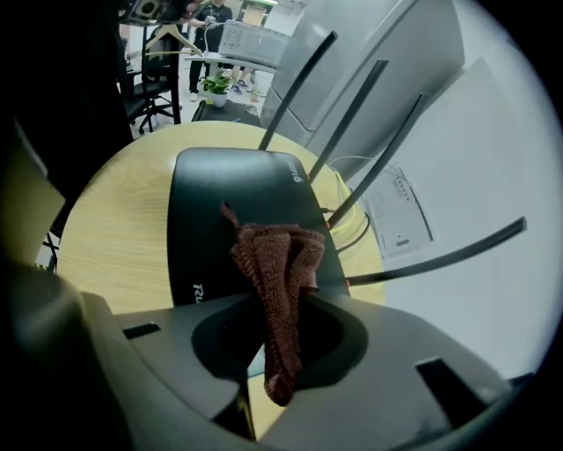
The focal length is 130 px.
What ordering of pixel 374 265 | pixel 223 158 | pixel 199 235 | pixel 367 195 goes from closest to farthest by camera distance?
pixel 199 235 → pixel 223 158 → pixel 374 265 → pixel 367 195

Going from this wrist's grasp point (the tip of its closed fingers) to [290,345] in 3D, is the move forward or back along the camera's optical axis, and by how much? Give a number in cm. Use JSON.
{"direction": "back", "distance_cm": 3.0}

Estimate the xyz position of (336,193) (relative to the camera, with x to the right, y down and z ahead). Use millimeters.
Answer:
(123, -66, 282)

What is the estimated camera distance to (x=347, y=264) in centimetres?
21.9

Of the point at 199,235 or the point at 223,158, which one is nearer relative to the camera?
the point at 199,235

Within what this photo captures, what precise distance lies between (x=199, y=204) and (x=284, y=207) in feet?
0.298

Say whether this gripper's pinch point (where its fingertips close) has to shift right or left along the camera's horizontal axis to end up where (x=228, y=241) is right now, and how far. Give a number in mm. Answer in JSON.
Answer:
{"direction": "left", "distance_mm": 44}

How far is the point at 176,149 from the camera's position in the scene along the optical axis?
6.86 inches

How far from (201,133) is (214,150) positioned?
0.403ft

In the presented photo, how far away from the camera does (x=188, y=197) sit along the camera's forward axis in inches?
4.48

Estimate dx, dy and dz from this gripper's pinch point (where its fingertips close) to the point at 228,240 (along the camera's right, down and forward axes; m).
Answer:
(-0.045, -0.036, 0.015)

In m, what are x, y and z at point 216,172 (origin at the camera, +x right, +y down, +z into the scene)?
(-0.074, -0.057, 0.136)

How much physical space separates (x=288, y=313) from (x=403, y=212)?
525mm

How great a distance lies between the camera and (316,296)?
0.084m

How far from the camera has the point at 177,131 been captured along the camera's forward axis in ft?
0.609

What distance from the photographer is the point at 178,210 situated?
0.105 meters

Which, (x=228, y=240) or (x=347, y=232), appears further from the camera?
(x=347, y=232)

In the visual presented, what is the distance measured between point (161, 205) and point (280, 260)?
16.9cm

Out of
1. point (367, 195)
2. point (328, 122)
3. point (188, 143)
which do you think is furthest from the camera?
point (367, 195)

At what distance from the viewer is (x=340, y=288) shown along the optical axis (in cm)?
14.2

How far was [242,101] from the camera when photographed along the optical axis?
166.3 cm

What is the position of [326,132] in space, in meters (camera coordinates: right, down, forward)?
(0.180, -0.362, 0.458)

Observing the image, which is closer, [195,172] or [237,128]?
[195,172]

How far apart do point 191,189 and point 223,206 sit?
0.038 meters

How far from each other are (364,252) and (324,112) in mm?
455

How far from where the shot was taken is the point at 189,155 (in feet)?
0.428

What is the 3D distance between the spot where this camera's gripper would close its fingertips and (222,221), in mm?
79
